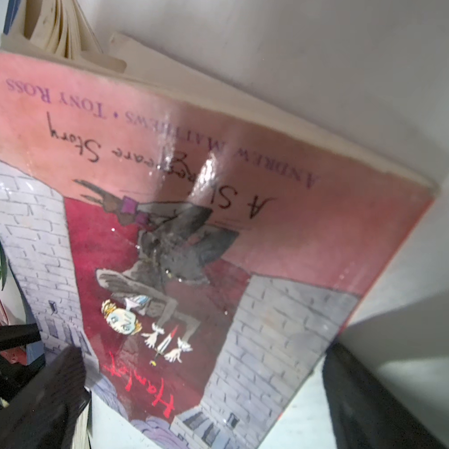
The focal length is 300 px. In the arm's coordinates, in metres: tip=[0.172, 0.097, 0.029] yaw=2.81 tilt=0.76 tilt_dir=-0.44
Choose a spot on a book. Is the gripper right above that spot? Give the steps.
Book: at (203, 230)
Where the gripper would land: (236, 331)
Offset right in the picture ≈ -0.008 m
Offset up in the picture ≈ 0.039 m
Picture right, in the arm's axes = (cos(yaw), sin(yaw)) = (cos(2.81), sin(2.81)) = (-0.946, 0.326)
Picture up, in the arm's axes = (-sin(yaw), cos(yaw)) = (-0.326, -0.946)
Move = offset right × picture right + offset up × picture up = -0.008 × (-0.946, 0.326) + 0.039 × (-0.326, -0.946) = (-0.005, -0.040) m
New position = tip + move = (0.172, 0.097) + (-0.005, -0.040) = (0.167, 0.057) m
Length of the move = √((-0.005)² + (-0.040)²) = 0.040 m
Lined up (within 0.02 m)? 0.040 ≥ 0.02, so no
